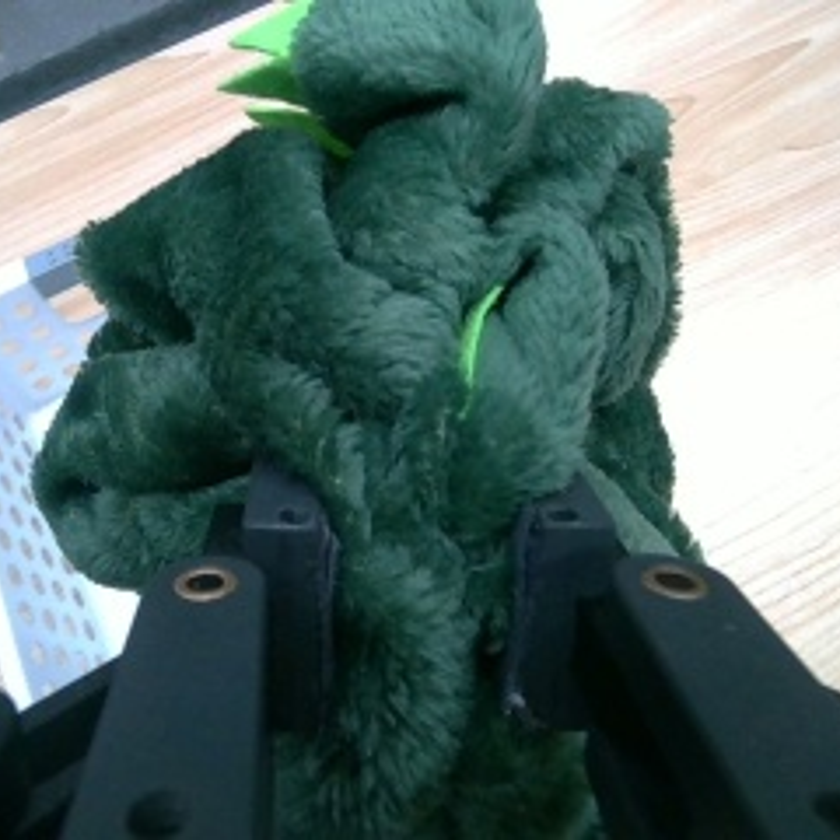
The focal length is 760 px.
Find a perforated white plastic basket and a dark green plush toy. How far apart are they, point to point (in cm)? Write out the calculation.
Perforated white plastic basket: pixel (1, 341), depth ≈ 30.3 cm
Dark green plush toy: pixel (386, 288), depth ≈ 7.6 cm
Difference across the image ≈ 13.5 cm
Depth difference = 30.3 − 7.6 = 22.7 cm
Straight-line distance = √(difference across the image² + depth difference²) = √(13.5² + 22.7²) = 26.4 cm
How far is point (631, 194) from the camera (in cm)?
9.7
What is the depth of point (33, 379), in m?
0.33
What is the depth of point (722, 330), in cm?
32.7
